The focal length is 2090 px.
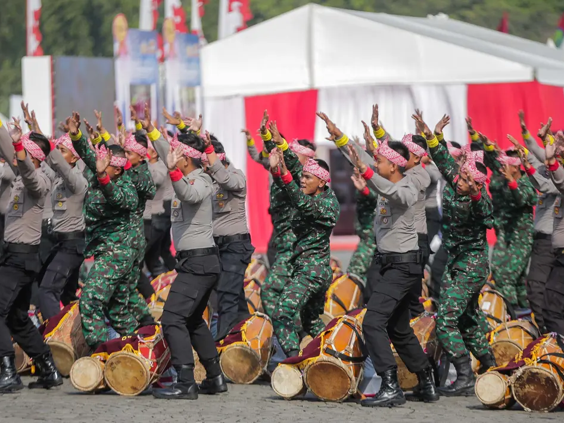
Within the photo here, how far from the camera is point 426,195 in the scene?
2314 centimetres

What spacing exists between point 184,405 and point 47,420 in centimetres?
158

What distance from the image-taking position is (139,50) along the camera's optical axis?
4163cm

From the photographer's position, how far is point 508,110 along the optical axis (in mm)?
38293

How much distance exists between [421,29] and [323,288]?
22656 mm

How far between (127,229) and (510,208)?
18.9 feet

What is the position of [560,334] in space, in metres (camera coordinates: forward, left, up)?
(17.94, -2.39, -1.06)

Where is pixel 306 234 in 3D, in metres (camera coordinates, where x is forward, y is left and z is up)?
(18.23, -0.21, -0.20)

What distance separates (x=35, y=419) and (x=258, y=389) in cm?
337

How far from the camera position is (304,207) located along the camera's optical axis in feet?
58.4

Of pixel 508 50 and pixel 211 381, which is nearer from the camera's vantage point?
pixel 211 381

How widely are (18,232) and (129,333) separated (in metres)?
1.52

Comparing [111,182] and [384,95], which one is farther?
[384,95]

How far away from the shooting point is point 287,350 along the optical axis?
18079 millimetres

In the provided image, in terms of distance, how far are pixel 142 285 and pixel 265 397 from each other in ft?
16.2

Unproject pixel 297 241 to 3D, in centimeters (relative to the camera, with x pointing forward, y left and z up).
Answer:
(1839, -14, -26)

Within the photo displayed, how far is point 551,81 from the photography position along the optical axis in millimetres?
37783

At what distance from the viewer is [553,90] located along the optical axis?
3875 cm

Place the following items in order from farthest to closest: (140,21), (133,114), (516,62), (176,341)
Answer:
1. (140,21)
2. (516,62)
3. (133,114)
4. (176,341)

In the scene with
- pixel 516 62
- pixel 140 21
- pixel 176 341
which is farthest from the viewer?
pixel 140 21

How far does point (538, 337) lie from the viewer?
60.2ft

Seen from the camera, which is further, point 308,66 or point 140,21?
point 140,21

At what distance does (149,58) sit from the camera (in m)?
42.0
